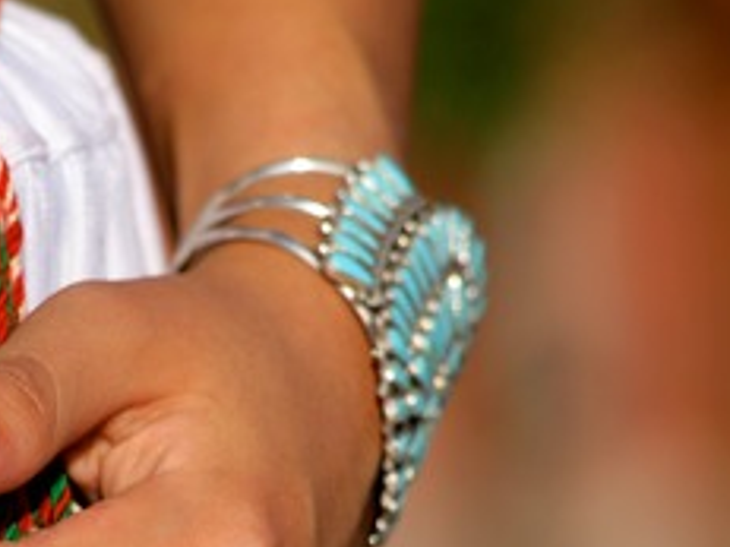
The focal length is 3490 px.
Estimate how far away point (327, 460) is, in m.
0.639
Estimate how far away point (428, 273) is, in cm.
69.8
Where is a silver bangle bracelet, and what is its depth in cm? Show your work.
Position in the image: (377, 282)
Opposite edges: (295, 159), (444, 406)
Apparent span = sqrt((444 - 295)^2 + (406 - 159)^2) = 288 px
Real span ≈ 5.6 cm
Depth = focal length * real span / apparent span = 3490 * 5.6 / 288 = 67.9 cm
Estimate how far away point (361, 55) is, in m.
0.713
